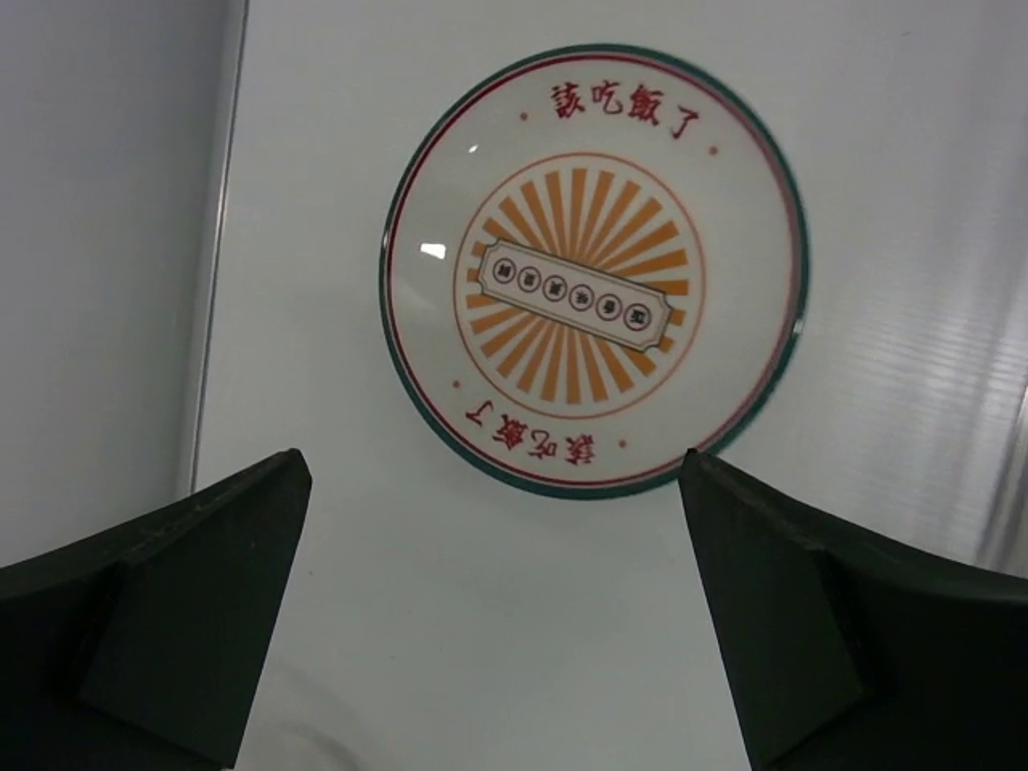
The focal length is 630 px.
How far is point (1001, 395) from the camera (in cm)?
23.7
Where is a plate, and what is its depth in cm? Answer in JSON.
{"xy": [595, 280], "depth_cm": 29.2}
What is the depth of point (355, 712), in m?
0.381
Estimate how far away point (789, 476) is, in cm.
27.1
